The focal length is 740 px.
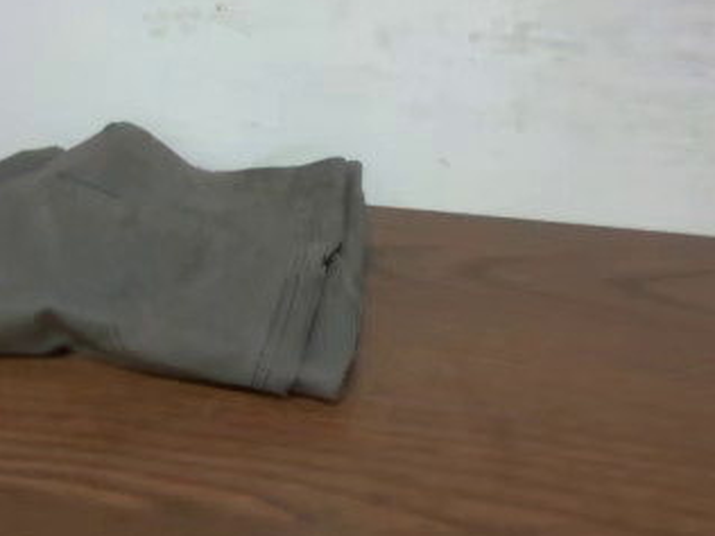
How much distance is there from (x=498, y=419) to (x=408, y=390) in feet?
0.171

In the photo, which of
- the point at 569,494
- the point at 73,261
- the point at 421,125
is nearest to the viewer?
the point at 569,494

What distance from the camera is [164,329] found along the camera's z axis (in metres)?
0.375

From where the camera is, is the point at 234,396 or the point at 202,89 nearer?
the point at 234,396

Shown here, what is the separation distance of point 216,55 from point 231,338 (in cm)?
27.0

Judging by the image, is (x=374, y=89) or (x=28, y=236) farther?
(x=374, y=89)

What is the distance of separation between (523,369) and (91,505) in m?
0.238

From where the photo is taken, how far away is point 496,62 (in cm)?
54.7

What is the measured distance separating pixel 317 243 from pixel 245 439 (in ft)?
0.447

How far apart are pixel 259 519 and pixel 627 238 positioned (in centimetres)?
40.0

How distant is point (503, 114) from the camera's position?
0.564 metres

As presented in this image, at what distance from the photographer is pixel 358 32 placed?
0.546m

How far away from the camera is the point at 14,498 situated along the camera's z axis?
1.043ft

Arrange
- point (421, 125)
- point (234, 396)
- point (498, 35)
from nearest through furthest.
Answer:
1. point (234, 396)
2. point (498, 35)
3. point (421, 125)

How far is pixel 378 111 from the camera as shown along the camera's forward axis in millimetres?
571

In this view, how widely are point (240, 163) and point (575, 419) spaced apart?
1.127ft

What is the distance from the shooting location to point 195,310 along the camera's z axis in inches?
15.26

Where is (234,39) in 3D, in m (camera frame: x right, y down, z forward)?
(-0.089, -0.165, 0.555)

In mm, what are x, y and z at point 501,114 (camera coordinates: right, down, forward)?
(110, -116, 564)

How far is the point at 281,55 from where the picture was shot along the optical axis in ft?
1.831

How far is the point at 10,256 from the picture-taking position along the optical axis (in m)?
0.411

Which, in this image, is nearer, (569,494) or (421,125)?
(569,494)

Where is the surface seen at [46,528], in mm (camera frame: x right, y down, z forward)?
(-128, 108, 303)
